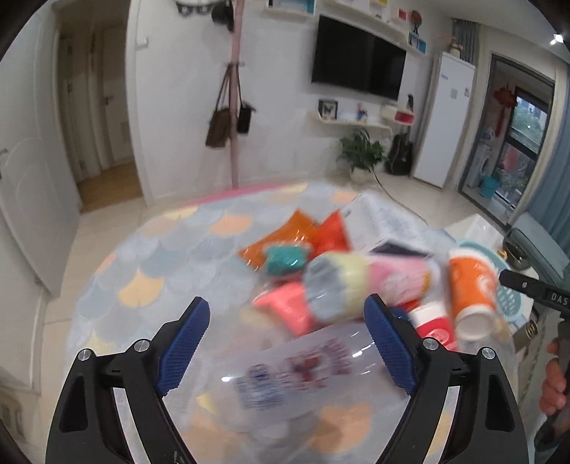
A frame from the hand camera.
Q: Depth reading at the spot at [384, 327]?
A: The depth is 0.08 m.
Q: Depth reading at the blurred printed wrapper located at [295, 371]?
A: The depth is 0.13 m.
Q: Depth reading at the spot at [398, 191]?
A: The depth is 2.12 m.
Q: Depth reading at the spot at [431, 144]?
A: The depth is 2.09 m.
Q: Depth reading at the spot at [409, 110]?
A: The depth is 2.02 m.
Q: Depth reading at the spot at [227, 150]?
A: The depth is 1.61 m.
